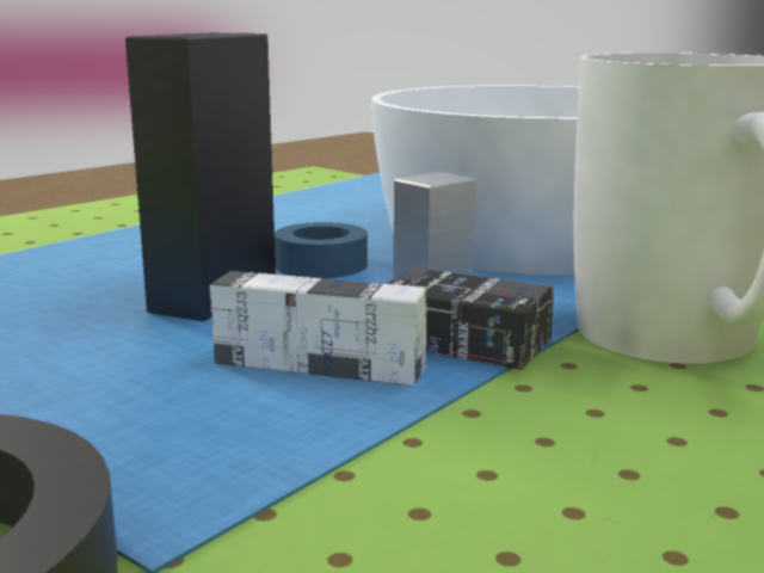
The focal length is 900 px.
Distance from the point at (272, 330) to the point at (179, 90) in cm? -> 11.5
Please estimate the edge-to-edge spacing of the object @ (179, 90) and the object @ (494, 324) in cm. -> 8.3
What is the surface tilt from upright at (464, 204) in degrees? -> 0
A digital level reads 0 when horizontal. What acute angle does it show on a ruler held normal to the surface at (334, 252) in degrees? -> 0
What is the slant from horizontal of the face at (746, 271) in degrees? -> 86
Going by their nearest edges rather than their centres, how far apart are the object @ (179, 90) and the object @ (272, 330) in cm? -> 3.8
